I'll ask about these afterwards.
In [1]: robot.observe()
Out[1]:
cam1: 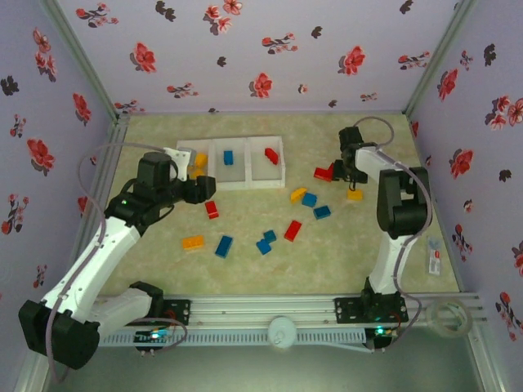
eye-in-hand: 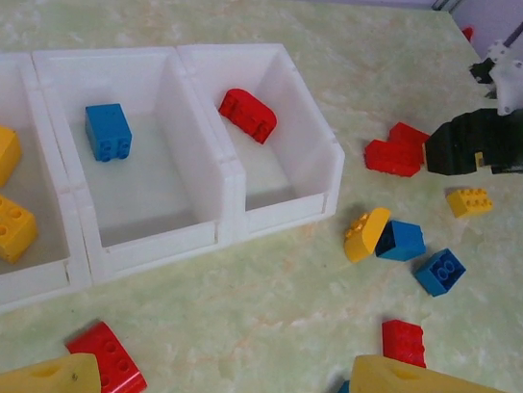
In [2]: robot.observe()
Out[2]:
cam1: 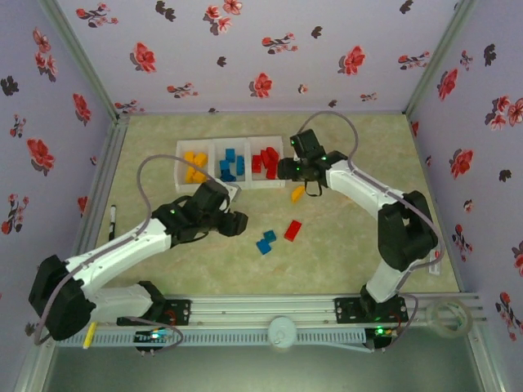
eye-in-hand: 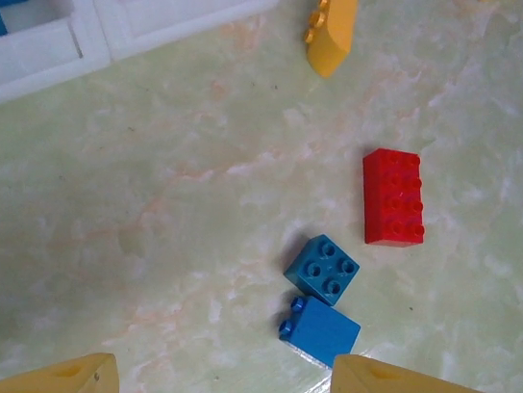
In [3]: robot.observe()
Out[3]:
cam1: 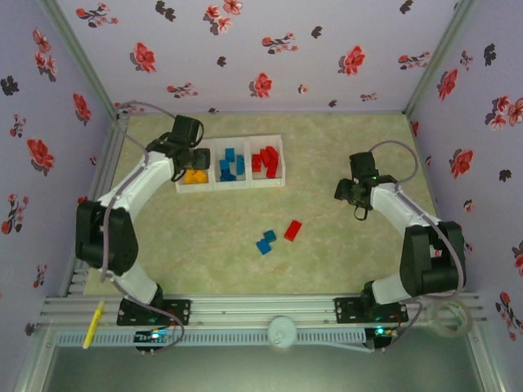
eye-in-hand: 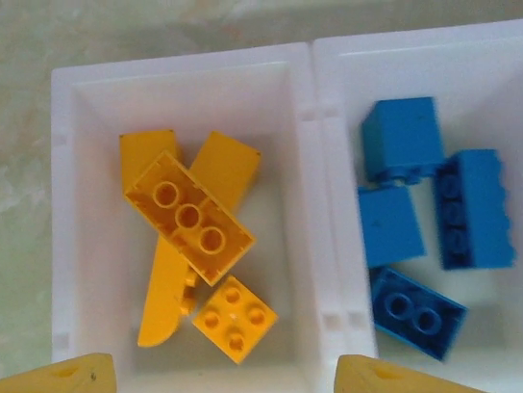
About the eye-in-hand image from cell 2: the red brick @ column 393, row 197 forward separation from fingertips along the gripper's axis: 161 mm
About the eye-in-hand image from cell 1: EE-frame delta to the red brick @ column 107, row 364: left: 85 mm, then down: 145 mm, then forward: 120 mm
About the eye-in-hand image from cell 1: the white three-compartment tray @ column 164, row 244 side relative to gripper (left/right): left
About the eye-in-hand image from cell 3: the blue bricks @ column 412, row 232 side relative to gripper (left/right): right
